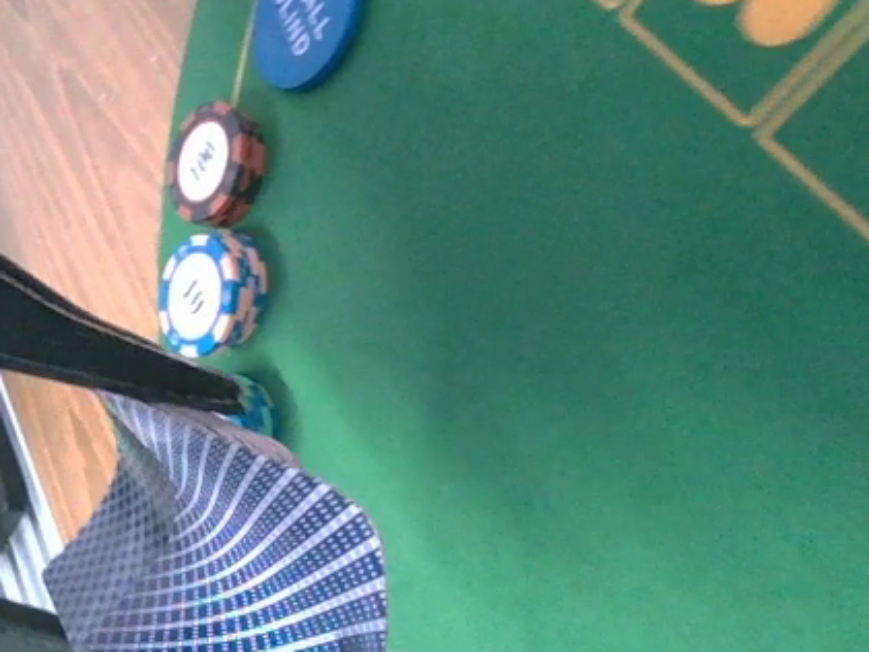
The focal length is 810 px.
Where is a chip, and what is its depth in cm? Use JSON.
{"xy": [219, 151], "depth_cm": 26.1}
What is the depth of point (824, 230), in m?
0.15
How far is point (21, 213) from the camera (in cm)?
39.5
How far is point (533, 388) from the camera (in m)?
0.20
